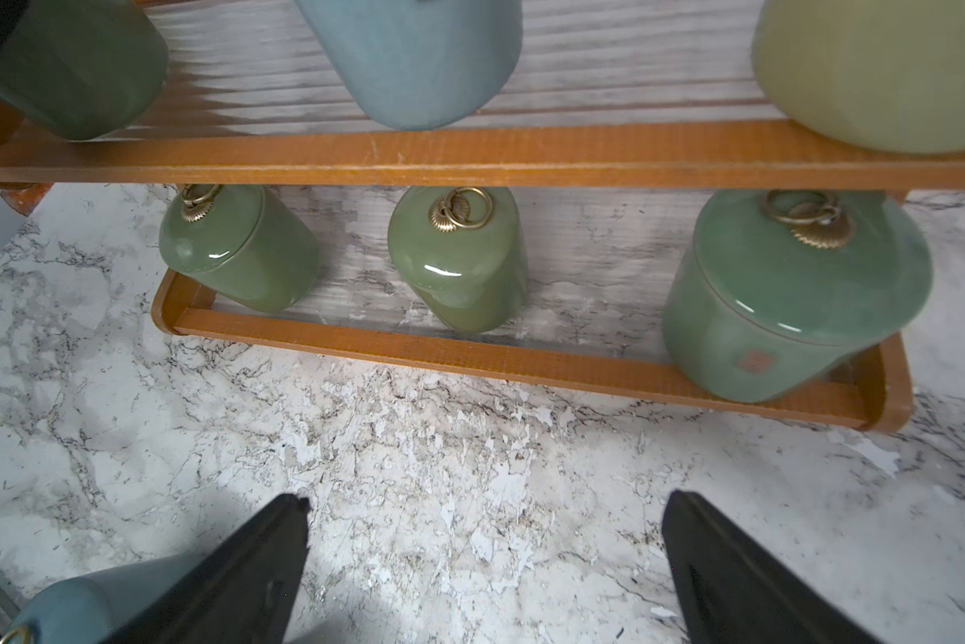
L/R offset to the green canister near 804,271 from the tips in millimeters? A rough figure will do. Format: JSON Use signs: + is right.
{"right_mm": 121}
how far forward must the claw go to be level with the pale blue canister near 422,56
In millimeters, please. A rough figure will do. Format: JSON
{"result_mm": 79}
Left of the end effector or right of it, where's the pale blue canister near 422,56? Format: JSON
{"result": "left"}
In the image seen by the wrist camera, must the arm shift upward or downward to aim at the pale blue canister near 422,56? Format: JSON
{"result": "up"}
How deep is the green canister near 804,271 relative to the fingertips, in the gripper's pointing direction in millimeters? A rough figure will do. Format: JSON
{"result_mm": 70}
